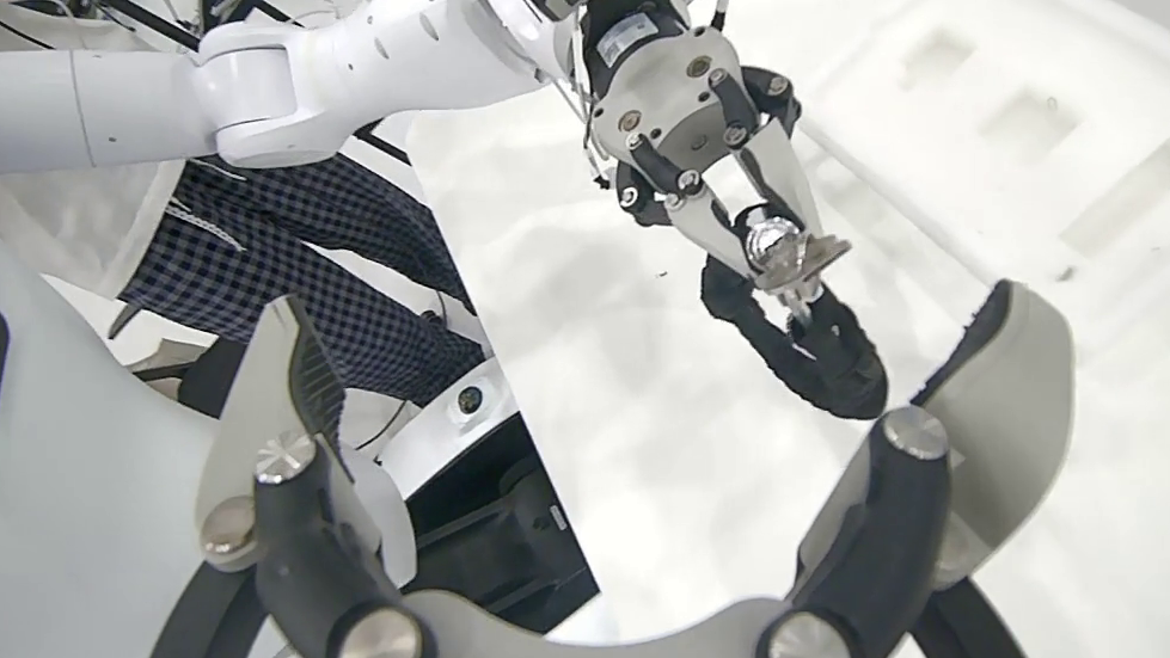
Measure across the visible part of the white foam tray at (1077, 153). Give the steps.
Actual span ≈ 21.4 cm
Opposite edges: (961, 260), (1142, 18)
Span in the image = √((1142 - 961)² + (260 - 18)²) = 302 px
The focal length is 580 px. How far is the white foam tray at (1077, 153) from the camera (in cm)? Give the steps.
Depth = focal length · actual span / span in the image = 580 · 21.4 / 302 = 41.1 cm
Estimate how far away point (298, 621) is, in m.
0.06
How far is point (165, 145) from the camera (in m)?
0.42
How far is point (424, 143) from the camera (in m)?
0.82
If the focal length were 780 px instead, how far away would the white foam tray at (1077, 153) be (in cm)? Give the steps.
Depth = focal length · actual span / span in the image = 780 · 21.4 / 302 = 55.3 cm
